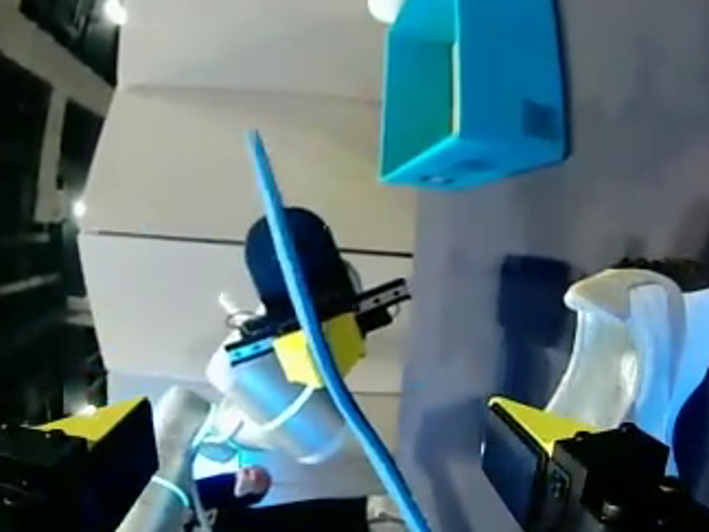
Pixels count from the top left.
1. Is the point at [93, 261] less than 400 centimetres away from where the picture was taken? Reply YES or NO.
YES
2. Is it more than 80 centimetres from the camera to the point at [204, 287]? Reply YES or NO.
YES
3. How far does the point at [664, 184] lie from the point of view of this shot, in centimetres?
The depth is 33.2 centimetres.
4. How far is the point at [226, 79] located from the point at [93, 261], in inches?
Looks like 38.7 inches.
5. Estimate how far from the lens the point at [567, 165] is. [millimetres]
Roughly 483 millimetres from the viewpoint.
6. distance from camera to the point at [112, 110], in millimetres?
Roughly 1772 millimetres from the viewpoint.
